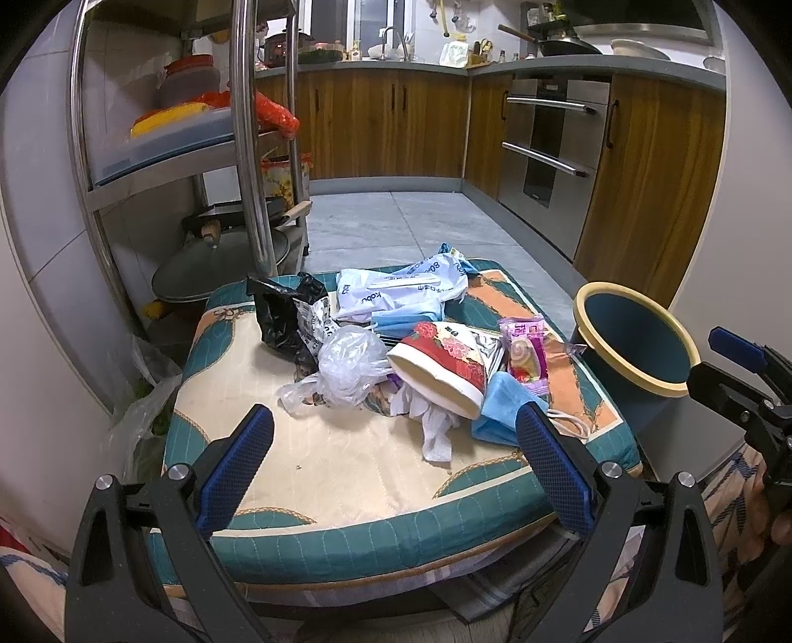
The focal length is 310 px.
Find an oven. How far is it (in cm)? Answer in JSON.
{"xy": [557, 119], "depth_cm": 74.2}
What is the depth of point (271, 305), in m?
0.32
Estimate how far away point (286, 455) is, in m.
0.25
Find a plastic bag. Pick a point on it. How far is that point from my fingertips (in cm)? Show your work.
Where the fingertips would meet: at (391, 404), depth ~ 13.1 cm
Plastic bag: at (353, 362), depth ~ 27.4 cm
Ahead = object depth - fingertip depth = 27.4 - 13.1 = 14.3 cm
Right of the fingertips ~ -3.5 cm
Down from the fingertips ~ 0.0 cm
Straight-line distance = sqrt(ahead**2 + right**2 + down**2) = sqrt(14.3**2 + (-3.5)**2 + 0.0**2) = 14.7 cm
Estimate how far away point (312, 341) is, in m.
0.33
